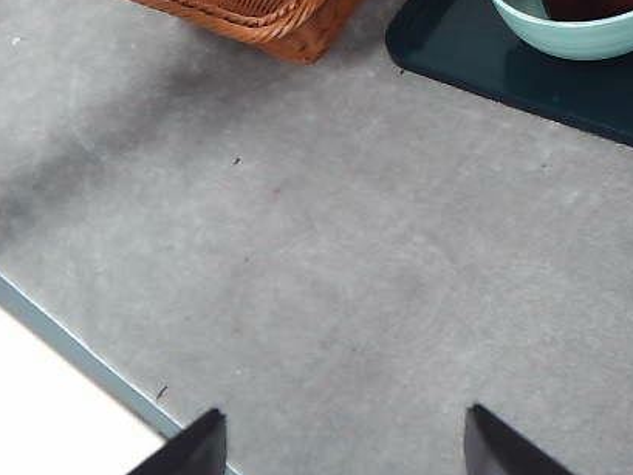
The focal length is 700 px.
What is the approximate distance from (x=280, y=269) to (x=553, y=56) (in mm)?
194

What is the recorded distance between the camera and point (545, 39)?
366 mm

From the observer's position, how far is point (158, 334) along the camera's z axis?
0.424 m

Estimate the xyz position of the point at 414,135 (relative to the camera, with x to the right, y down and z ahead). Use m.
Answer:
(0.059, -0.062, 0.420)

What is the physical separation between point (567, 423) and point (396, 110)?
214 millimetres

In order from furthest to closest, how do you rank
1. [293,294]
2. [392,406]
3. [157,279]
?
[157,279], [293,294], [392,406]

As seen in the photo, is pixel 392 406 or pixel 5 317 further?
pixel 5 317

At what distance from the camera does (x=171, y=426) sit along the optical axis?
39.5cm

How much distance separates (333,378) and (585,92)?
20.9 centimetres

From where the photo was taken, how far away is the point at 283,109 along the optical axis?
473 millimetres

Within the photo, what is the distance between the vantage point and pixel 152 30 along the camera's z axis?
570mm

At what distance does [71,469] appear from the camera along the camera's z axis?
40.4 cm

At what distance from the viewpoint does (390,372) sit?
355mm

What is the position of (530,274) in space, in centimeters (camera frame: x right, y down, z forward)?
(10.8, 1.9, 35.0)

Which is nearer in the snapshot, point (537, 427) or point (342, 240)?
point (537, 427)

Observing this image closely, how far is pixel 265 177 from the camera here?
1.479ft

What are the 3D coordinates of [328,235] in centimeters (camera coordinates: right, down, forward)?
(0.7, -0.1, 40.9)

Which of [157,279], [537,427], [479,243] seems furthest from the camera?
[157,279]

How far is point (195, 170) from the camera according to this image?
478mm

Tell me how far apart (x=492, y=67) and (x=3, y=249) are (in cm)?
36.3

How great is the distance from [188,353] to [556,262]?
0.699ft

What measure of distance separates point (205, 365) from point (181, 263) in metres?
0.075

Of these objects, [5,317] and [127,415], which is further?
[5,317]
